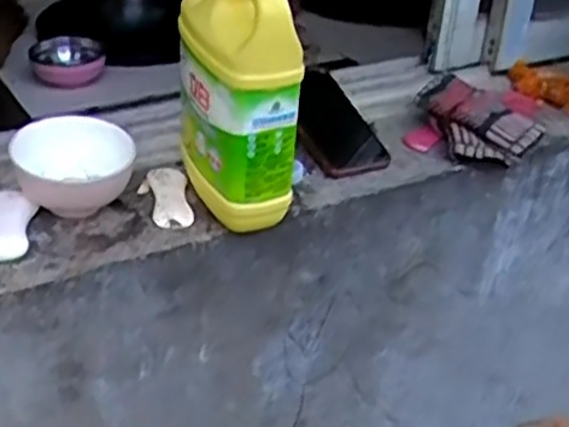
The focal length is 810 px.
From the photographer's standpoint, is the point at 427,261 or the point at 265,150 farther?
the point at 427,261

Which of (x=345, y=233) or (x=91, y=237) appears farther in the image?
(x=345, y=233)

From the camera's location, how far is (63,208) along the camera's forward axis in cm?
71.4

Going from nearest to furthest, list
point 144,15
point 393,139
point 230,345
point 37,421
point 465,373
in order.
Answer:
point 37,421 → point 230,345 → point 393,139 → point 465,373 → point 144,15

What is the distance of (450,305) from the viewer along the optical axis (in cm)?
96.3

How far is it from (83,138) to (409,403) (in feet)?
1.765

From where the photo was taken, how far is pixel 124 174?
2.404 feet

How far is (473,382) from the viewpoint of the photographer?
1.088m

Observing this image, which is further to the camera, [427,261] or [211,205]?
[427,261]

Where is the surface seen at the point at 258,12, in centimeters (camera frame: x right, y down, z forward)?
(-2.0, -15.4, 61.8)

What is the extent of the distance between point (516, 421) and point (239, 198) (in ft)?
2.207

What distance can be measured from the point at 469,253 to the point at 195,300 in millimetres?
331

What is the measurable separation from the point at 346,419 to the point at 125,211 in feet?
1.300

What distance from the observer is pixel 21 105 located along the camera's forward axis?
4.842 feet

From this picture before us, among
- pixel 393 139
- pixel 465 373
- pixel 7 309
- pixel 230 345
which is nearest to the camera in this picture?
pixel 7 309

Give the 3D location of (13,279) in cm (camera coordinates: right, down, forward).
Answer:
(-22.3, 5.4, 65.9)

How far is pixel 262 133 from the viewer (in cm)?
66.6

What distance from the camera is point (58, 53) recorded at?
155.2cm

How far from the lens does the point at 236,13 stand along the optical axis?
2.086ft

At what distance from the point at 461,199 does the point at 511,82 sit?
0.837 ft

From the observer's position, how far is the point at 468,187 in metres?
0.874

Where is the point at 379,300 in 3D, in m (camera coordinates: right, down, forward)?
(0.103, 0.096, 0.888)

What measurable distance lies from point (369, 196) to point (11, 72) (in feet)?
3.282
